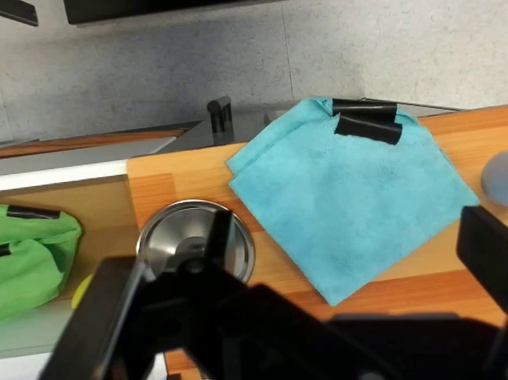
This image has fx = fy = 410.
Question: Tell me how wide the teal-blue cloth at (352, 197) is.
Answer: ~15.5 cm.

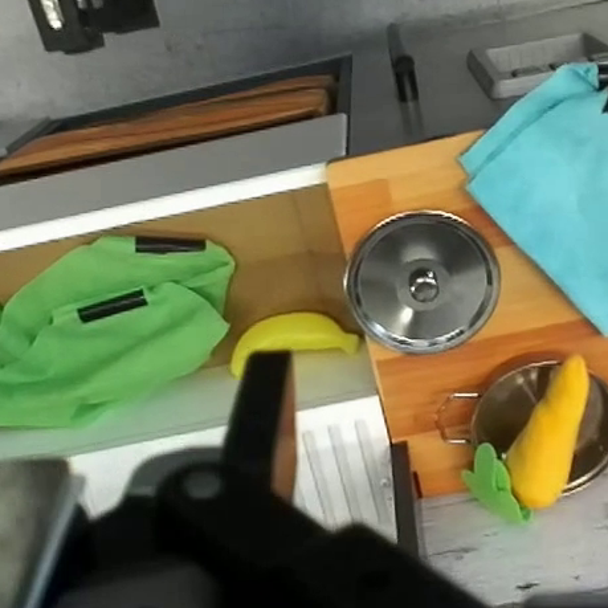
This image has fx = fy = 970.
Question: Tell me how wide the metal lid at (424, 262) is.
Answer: ~9.8 cm.

